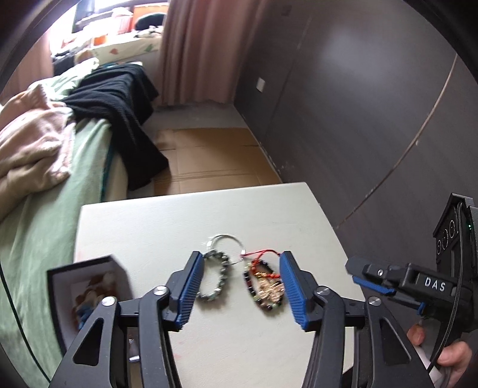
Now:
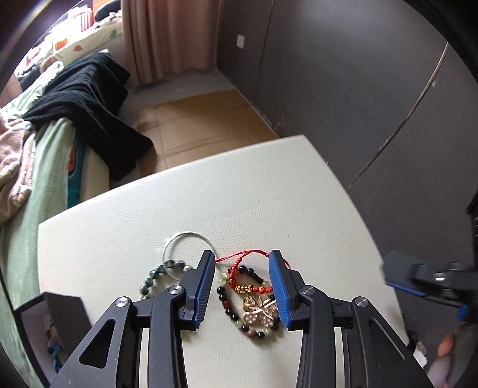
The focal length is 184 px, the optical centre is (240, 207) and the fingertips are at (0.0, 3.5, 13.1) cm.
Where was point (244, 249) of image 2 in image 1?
[263, 249]
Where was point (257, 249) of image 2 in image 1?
[271, 249]
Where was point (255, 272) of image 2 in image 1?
[268, 265]
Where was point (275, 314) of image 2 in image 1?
[280, 293]
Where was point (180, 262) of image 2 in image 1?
[221, 252]
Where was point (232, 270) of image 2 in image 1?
[255, 261]
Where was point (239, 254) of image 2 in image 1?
[259, 252]
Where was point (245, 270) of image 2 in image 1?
[262, 262]
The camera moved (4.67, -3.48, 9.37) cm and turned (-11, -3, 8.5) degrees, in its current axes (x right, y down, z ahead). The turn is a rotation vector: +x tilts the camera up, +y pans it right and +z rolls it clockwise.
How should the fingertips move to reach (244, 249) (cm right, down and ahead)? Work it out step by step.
In image 1: (263, 249)
Lens distortion: small
Corrected for the turn = (263, 249) rotated by (11, 3, -8.5) degrees = (276, 209)
Shift in y = 209 − 249 = -40 px
Pixels from centre = 209 − 207 = 2 px
Depth = (focal length × move down − pixels from centre × move ahead) ÷ shift = (184 × (-3.48) − 2 × 9.37) ÷ (-40) = (-640.32 − 18.74) ÷ (-40) = -659.06 ÷ (-40) = 16.5 cm
Right of the camera = (x − centre x) × depth ÷ focal length = (244 − 240) × 16.5 ÷ 184 = 0.4 cm
Down from the camera = (y − centre y) × depth ÷ focal length = (249 − 207) × 16.5 ÷ 184 = 3.8 cm
From the fingertips = (right, down, depth) − fingertips = (0.4, 3.8, 16.5) − (0.0, 3.5, 13.1) = (0.4, 0.3, 3.4) cm
Between the fingers? no
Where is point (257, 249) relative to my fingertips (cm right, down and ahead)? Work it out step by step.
In image 1: (271, 249)
Lens distortion: small
Corrected for the turn = (271, 249) rotated by (11, 3, -8.5) degrees = (283, 208)
Shift in y = 208 − 249 = -41 px
Pixels from centre = 208 − 207 = 1 px
Depth = (focal length × move down − pixels from centre × move ahead) ÷ shift = (184 × (-3.48) − 1 × 9.37) ÷ (-41) = (-640.32 − 9.37) ÷ (-41) = -649.69 ÷ (-41) = 15.8 cm
Right of the camera = (x − centre x) × depth ÷ focal length = (257 − 240) × 15.8 ÷ 184 = 1.5 cm
Down from the camera = (y − centre y) × depth ÷ focal length = (249 − 207) × 15.8 ÷ 184 = 3.6 cm
From the fingertips = (right, down, depth) − fingertips = (1.5, 3.6, 15.8) − (0.0, 3.5, 13.1) = (1.5, 0.1, 2.7) cm
Between the fingers? no
